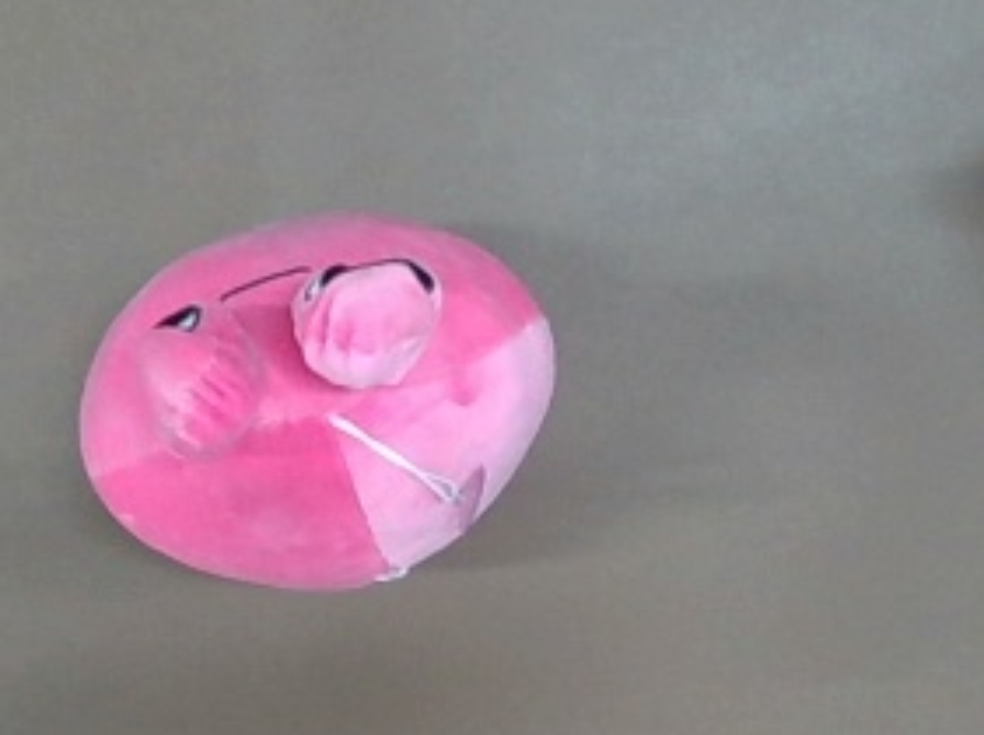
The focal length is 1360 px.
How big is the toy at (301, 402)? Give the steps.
Real size ≈ 18.1 cm
Edge pixels: (82, 402), (548, 402)
Size in the image = 548 − 82 = 466 px
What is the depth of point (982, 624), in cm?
64.2
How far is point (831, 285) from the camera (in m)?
0.62
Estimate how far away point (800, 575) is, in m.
0.64
